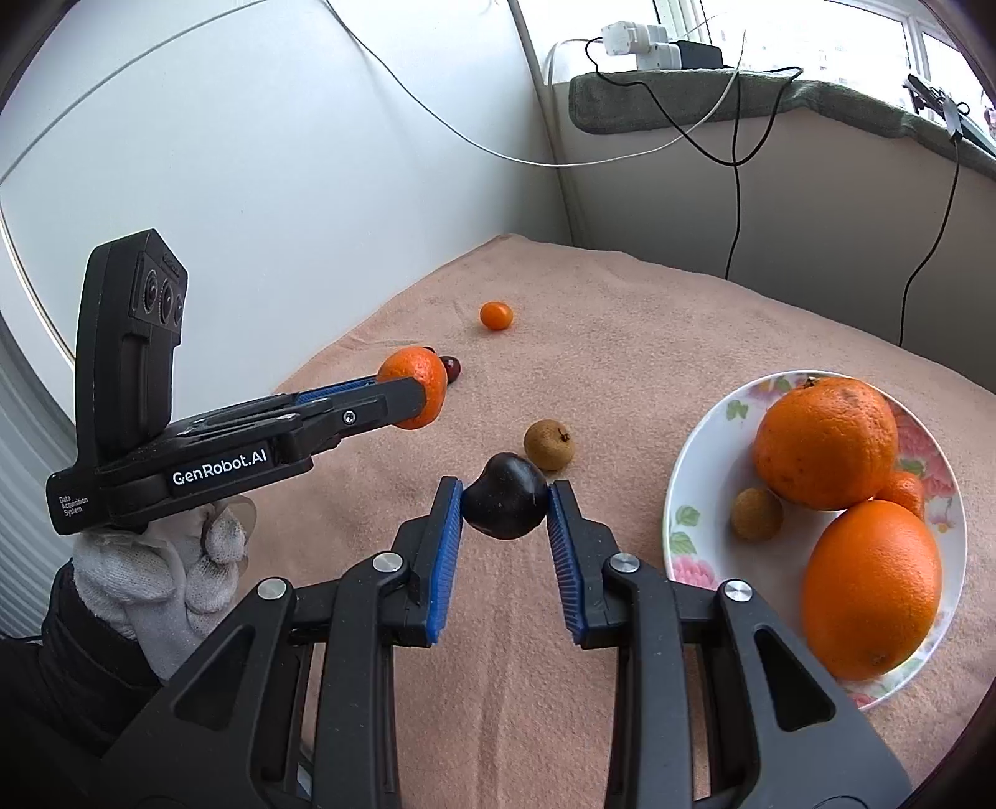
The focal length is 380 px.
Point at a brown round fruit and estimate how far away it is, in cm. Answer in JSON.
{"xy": [548, 442], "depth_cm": 20.5}
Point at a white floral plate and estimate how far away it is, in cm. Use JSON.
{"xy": [714, 467], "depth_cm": 16.2}
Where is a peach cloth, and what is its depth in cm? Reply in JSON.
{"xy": [617, 346], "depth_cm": 27.1}
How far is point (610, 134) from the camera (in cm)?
39.8
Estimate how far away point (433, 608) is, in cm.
7.0
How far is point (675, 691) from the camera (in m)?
0.042
